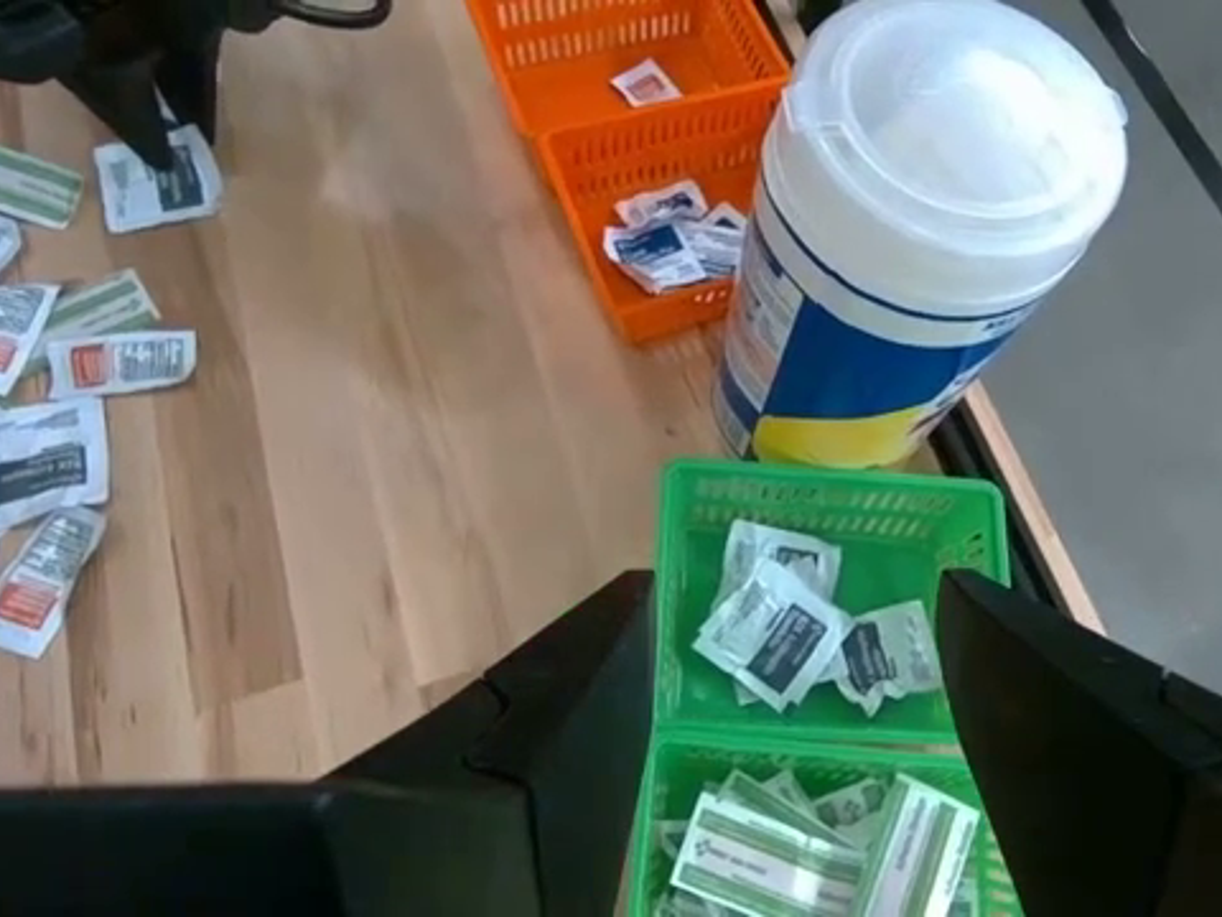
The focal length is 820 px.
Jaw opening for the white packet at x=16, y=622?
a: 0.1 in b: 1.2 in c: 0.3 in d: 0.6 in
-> b: 1.2 in
